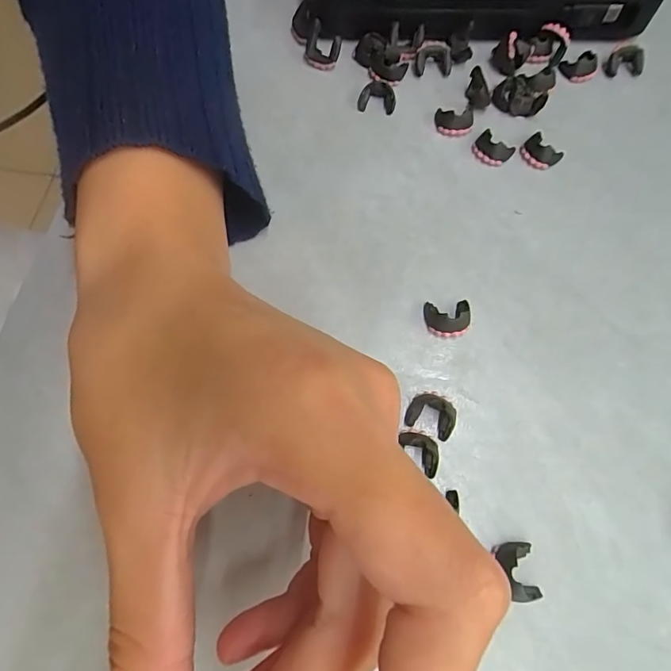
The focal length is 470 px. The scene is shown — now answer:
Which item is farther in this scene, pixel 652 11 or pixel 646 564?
pixel 652 11

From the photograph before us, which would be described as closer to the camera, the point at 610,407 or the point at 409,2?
the point at 610,407

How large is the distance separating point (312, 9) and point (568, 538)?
23.3 centimetres

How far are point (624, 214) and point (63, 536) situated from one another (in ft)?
0.764

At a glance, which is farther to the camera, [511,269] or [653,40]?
[653,40]

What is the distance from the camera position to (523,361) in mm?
168

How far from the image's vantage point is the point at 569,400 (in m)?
0.163

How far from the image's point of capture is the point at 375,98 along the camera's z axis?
0.679 feet

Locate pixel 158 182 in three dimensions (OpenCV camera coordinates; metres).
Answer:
(-0.050, -0.043, 0.134)

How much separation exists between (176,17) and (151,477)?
6.76 inches

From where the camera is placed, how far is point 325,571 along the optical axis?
98mm

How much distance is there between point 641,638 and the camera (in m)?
0.137

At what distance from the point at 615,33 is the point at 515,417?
19.1 centimetres

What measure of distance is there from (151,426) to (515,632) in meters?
0.119

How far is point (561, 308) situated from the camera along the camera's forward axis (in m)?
0.177

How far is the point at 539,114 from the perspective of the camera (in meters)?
0.202

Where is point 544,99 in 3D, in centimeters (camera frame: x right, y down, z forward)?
(8.8, -9.9, 20.0)

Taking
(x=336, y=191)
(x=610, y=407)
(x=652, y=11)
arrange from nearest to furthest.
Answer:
1. (x=610, y=407)
2. (x=336, y=191)
3. (x=652, y=11)

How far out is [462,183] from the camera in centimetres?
19.2

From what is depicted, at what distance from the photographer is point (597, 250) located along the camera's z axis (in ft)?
0.611

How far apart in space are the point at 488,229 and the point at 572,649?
0.461 ft

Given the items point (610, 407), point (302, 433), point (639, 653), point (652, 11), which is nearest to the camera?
point (302, 433)

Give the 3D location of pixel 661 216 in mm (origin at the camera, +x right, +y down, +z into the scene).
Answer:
(132, -48, 192)
